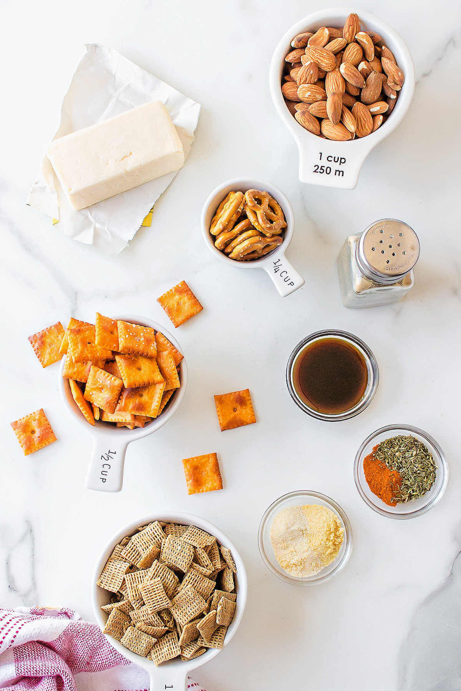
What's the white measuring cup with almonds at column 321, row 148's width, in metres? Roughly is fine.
0.08 metres
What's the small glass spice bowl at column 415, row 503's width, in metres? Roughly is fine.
0.06 metres
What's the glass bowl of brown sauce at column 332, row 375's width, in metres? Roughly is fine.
0.06 metres
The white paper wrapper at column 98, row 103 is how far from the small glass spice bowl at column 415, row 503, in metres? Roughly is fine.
0.35 metres
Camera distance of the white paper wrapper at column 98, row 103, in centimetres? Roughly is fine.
51 centimetres
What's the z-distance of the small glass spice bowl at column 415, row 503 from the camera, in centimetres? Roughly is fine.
50 centimetres
